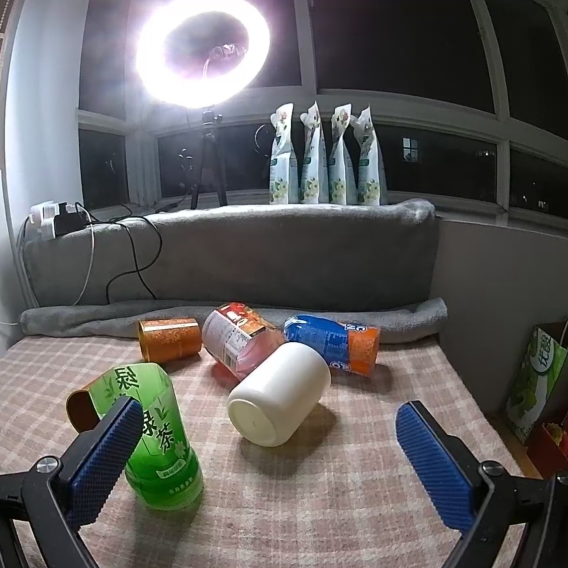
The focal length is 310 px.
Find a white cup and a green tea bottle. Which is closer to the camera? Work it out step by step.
White cup: at (266, 407), depth ≈ 25.4 cm
Green tea bottle: at (164, 472), depth ≈ 19.5 cm
Depths: 19.5 < 25.4
Closer to the camera: green tea bottle
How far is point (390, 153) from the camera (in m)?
1.041
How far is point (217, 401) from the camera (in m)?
0.355
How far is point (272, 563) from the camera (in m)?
0.169
